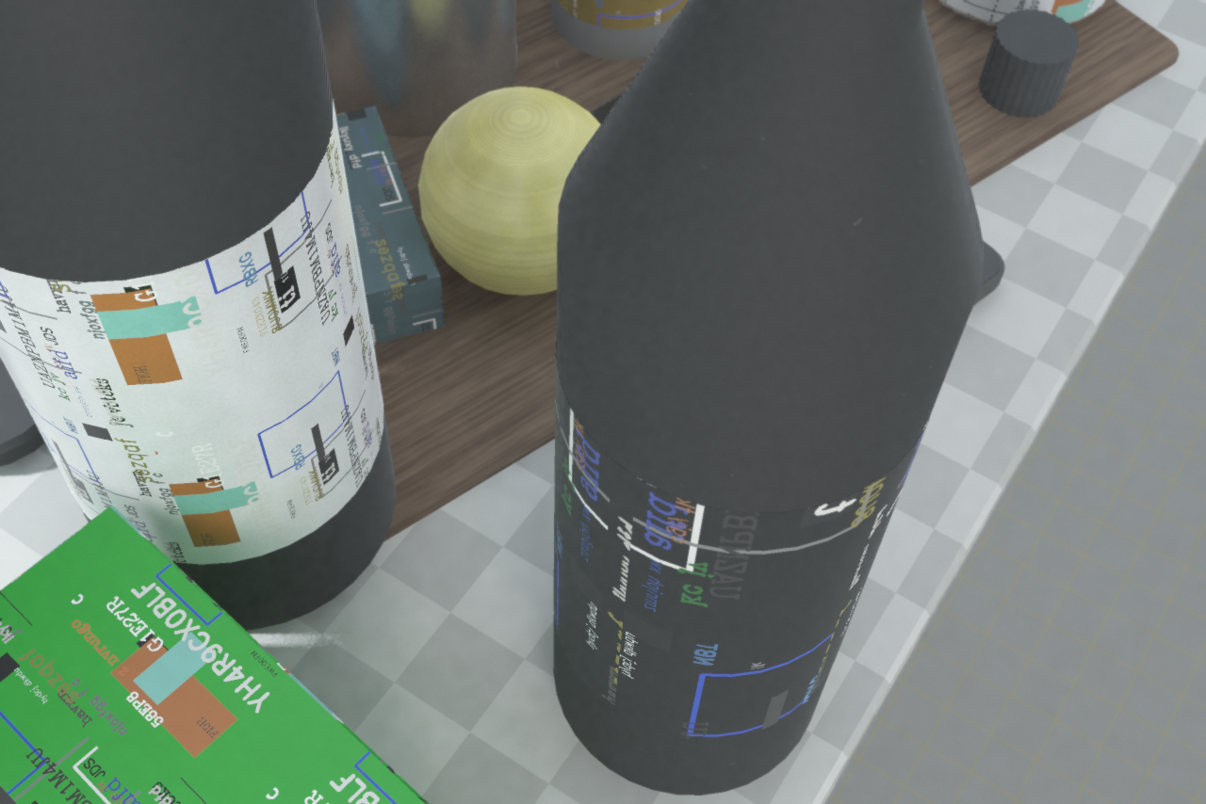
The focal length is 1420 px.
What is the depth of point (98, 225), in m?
0.27
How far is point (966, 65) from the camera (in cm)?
55.2
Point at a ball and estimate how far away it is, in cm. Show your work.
Location: (502, 185)
Opposite edges: (474, 283), (526, 88)
Size in the image = √((526 − 474)² + (283 − 88)²) = 202 px
Actual size ≈ 6.3 cm
Distance from the camera = focal length × actual size ÷ size in the image = 1420 × 6.3 ÷ 202 = 44.3 cm
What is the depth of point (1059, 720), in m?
1.08
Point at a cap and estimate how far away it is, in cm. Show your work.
Location: (1028, 63)
Opposite edges: (1011, 115), (1046, 11)
Size in the image = √((1046 − 1011)² + (115 − 11)²) = 110 px
Actual size ≈ 4.0 cm
Distance from the camera = focal length × actual size ÷ size in the image = 1420 × 4.0 ÷ 110 = 51.6 cm
